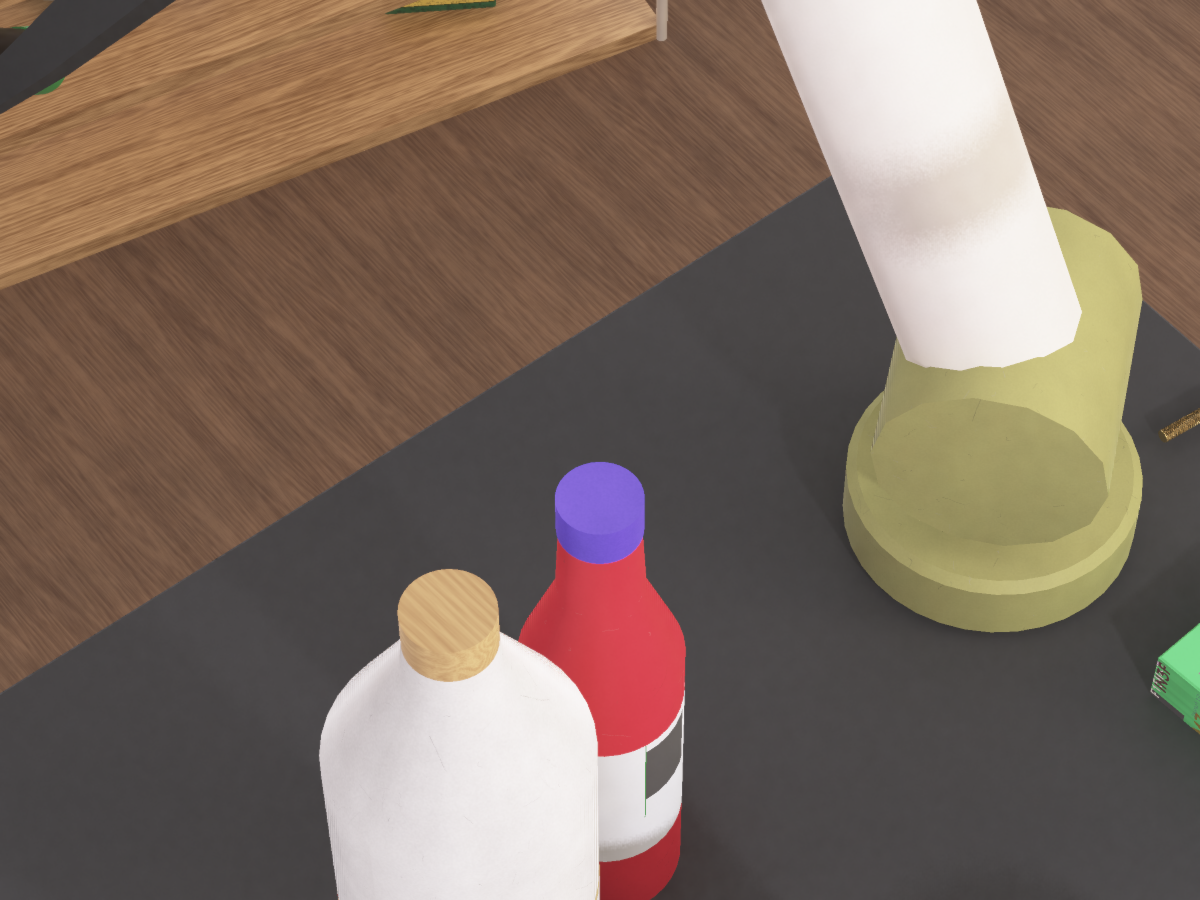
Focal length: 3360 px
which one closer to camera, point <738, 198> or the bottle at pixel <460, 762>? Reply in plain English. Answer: The bottle at pixel <460, 762> is nearer.
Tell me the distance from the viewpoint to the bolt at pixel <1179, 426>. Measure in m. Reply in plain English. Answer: Approximately 1.41 m.
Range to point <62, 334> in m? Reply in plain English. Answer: 2.45 m, roughly.
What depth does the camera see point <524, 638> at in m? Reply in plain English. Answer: Its depth is about 1.19 m.
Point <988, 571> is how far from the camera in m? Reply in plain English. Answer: 1.34 m from the camera.
